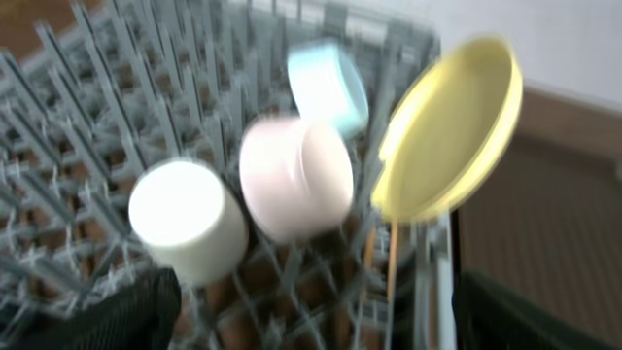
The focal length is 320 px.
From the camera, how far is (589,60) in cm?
53.1

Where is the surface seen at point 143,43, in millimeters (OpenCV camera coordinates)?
(-252, -195, 462)

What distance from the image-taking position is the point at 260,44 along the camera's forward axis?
1.537ft

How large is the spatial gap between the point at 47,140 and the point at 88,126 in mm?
41

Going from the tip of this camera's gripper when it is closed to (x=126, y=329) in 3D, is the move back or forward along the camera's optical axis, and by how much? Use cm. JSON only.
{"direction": "back", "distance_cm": 2.2}

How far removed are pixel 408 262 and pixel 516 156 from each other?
288mm

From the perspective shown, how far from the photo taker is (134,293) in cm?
7.7

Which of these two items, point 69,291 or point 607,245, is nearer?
point 69,291

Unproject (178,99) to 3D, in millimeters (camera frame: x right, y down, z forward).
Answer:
(-174, -97, 404)

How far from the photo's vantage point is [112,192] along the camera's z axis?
1.065 ft

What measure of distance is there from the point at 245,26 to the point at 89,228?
1.108ft

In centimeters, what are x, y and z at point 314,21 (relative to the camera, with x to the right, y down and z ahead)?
(0.1, -23.0, 47.2)

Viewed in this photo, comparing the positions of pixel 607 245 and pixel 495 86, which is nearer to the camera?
pixel 495 86

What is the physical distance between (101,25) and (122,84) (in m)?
0.109

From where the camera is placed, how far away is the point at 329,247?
0.325 metres

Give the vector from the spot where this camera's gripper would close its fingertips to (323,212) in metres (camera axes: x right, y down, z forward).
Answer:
(0.009, -0.004, 0.156)

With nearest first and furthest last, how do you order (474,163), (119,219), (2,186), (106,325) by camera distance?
(106,325) → (474,163) → (119,219) → (2,186)

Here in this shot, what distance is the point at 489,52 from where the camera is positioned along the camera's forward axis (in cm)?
27.2

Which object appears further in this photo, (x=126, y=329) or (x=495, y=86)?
(x=495, y=86)

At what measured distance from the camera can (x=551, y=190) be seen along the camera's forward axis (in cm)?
43.1

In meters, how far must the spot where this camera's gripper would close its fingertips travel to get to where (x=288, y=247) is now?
0.225

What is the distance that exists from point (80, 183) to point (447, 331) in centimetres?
36.3

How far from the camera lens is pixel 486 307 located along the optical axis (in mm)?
77

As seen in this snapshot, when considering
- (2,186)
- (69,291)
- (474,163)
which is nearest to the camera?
(474,163)

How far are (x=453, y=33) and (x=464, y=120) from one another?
337mm

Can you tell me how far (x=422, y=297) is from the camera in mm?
249

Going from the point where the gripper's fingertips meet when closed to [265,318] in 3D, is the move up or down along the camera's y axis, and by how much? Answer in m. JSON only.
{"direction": "down", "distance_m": 0.092}
